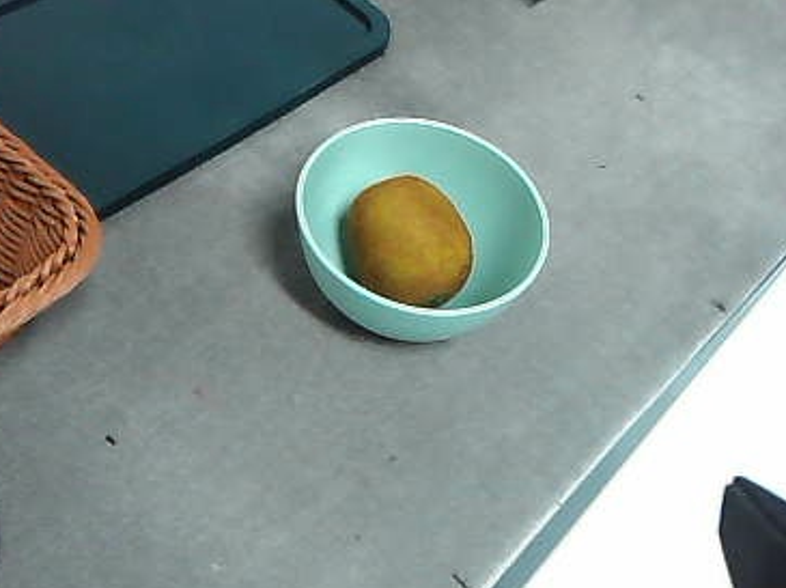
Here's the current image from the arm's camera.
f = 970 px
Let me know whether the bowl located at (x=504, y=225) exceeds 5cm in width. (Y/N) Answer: Y
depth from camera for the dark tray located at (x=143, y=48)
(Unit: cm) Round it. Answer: 56
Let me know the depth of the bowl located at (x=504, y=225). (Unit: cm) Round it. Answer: 49
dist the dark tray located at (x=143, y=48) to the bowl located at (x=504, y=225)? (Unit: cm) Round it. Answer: 24
